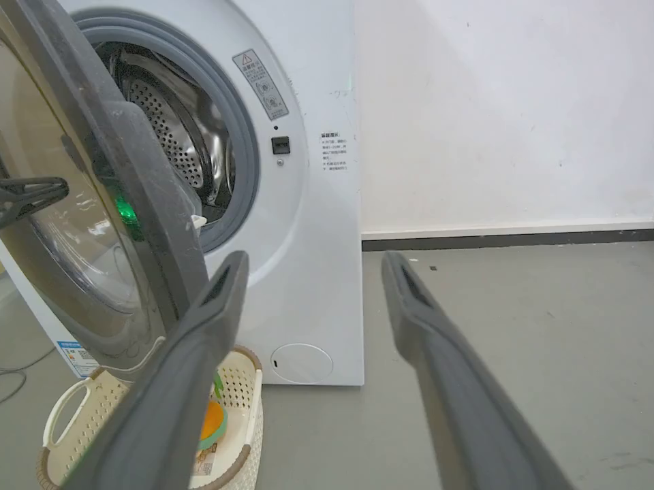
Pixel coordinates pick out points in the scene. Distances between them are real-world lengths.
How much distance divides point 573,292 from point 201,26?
3.142 feet

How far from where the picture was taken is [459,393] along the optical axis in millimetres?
66

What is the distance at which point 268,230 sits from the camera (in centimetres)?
48.2

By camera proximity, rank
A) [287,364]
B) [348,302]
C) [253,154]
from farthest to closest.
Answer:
1. [287,364]
2. [348,302]
3. [253,154]

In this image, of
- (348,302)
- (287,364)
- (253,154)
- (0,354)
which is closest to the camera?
(253,154)

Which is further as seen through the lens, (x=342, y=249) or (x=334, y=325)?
(x=334, y=325)

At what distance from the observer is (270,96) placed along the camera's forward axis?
0.389 m

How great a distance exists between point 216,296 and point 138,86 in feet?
2.804

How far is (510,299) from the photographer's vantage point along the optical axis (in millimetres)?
839

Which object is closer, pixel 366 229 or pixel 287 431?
pixel 287 431

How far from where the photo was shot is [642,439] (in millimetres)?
530

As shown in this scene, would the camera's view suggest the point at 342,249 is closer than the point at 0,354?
Yes

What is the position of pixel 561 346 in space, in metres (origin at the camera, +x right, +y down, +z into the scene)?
(0.486, 0.210, 0.707)

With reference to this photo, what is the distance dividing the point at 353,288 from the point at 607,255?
870 mm

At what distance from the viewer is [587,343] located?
0.705m

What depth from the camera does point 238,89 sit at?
0.388 m

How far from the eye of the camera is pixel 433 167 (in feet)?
3.001

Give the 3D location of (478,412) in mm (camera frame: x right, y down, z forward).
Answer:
(28, 31, 62)

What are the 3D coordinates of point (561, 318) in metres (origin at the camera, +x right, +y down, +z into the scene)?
(0.531, 0.166, 0.772)

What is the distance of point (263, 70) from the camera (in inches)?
14.80

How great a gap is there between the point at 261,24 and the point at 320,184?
18.6 centimetres

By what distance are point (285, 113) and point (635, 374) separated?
785 mm

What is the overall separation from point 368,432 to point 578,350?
0.467m
